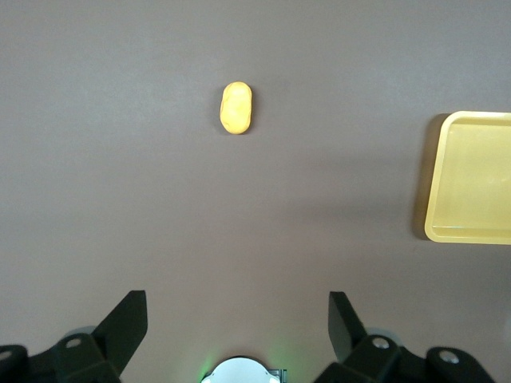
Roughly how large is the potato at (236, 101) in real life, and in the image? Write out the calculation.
Physical span ≈ 9.2 cm
Edge pixels: (235, 134), (237, 81)
Span in the image = sqrt((237 - 235)^2 + (134 - 81)^2) = 53 px
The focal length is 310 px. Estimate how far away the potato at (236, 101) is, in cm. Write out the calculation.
Distance = focal length * physical span / span in the image = 310 * 9.2 / 53 = 53.8 cm
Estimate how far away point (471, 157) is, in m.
0.617
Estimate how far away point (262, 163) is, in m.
0.628
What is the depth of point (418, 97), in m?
0.596
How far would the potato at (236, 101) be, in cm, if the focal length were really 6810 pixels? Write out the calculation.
Distance = focal length * physical span / span in the image = 6810 * 9.2 / 53 = 1182.1 cm
